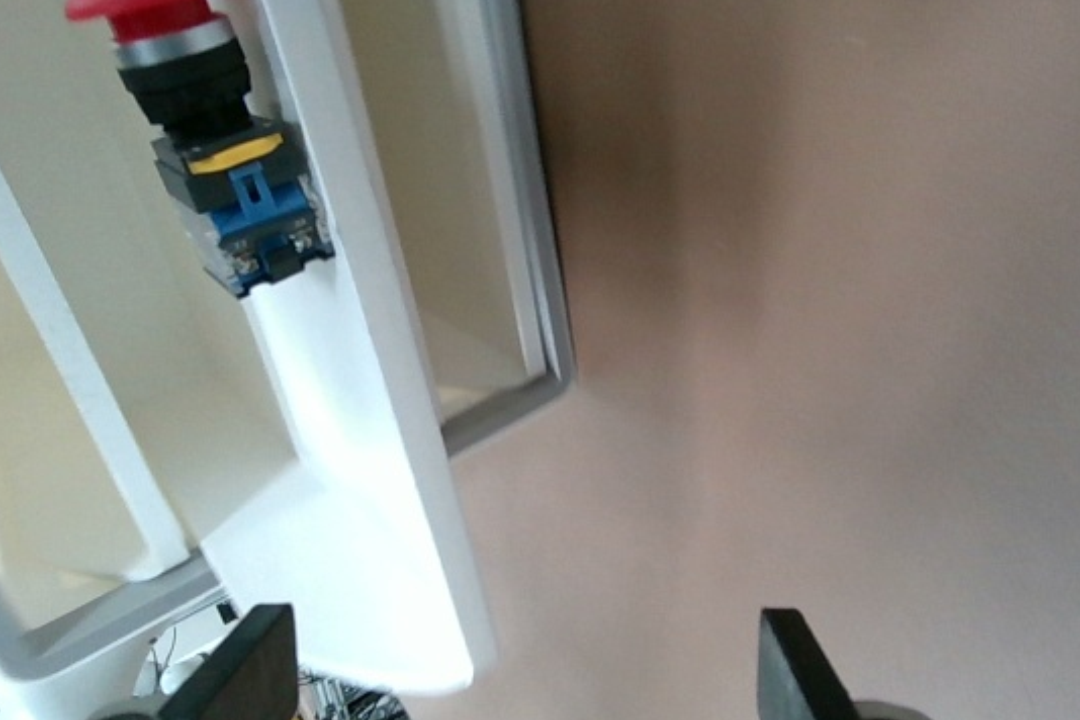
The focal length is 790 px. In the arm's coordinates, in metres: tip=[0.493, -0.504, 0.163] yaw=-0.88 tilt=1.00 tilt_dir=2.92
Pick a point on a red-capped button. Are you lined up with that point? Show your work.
Red-capped button: at (162, 3)
Spot straight below the gripper: (948, 345)
Offset right in the image ≈ -0.137 m
Offset up in the image ≈ 0.106 m
Image right, in the arm's axes = (cos(yaw), sin(yaw)) = (cos(-0.88), sin(-0.88)) = (0.637, -0.771)
Image up, in the arm's axes = (-sin(yaw), cos(yaw)) = (0.771, 0.637)
Move = offset right · image right + offset up · image up = -0.137 · (0.637, -0.771) + 0.106 · (0.771, 0.637) = (-0.006, 0.173) m
Target = tip + move = (0.493, -0.504) + (-0.006, 0.173) = (0.487, -0.331) m
Length of the move = √((-0.006)² + 0.173²) = 0.173 m
Lined up (within 0.02 m)? 0.173 ≥ 0.02, so no
